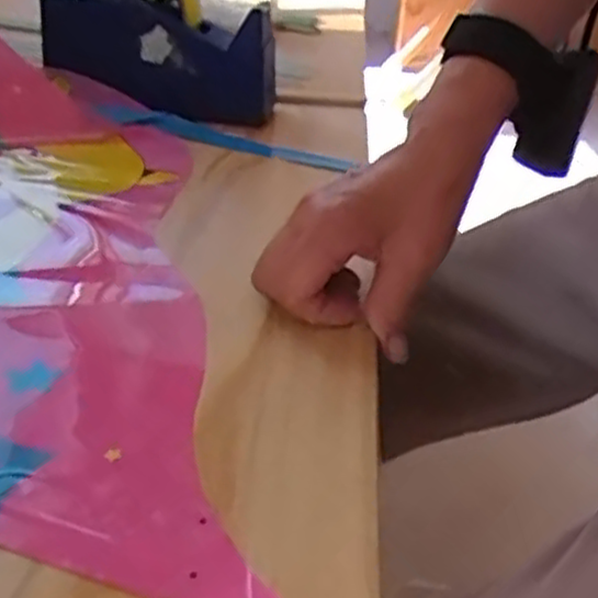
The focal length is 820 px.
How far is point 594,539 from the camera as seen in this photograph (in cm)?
34.3

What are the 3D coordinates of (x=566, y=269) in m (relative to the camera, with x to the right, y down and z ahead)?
(0.174, -0.019, 0.534)

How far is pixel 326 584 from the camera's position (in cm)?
27.6

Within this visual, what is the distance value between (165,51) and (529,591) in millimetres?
535

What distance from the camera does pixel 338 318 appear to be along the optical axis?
1.410 feet

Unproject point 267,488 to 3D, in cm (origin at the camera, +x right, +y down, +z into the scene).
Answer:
(-1.2, 7.4, 31.8)

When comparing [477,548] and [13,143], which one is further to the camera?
[477,548]

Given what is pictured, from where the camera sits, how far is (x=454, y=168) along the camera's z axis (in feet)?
1.399

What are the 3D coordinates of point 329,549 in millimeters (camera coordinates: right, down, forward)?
(11, 89, 291)

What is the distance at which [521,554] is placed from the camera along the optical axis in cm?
91.2

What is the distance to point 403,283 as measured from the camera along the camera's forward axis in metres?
0.426

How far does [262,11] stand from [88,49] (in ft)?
0.490

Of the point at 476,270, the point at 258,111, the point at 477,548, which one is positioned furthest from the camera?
the point at 477,548

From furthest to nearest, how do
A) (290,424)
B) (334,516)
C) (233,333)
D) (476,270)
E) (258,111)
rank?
(258,111)
(476,270)
(233,333)
(290,424)
(334,516)

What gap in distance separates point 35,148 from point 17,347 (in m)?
0.299

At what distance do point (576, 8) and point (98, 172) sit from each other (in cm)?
38.2

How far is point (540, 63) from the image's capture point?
1.489 feet

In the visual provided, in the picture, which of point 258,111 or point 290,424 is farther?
point 258,111

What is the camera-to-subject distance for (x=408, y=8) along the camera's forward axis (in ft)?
8.714

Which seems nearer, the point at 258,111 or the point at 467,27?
the point at 467,27

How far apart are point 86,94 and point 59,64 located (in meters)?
0.039

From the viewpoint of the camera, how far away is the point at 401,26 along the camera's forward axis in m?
2.640

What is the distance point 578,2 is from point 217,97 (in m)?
0.342
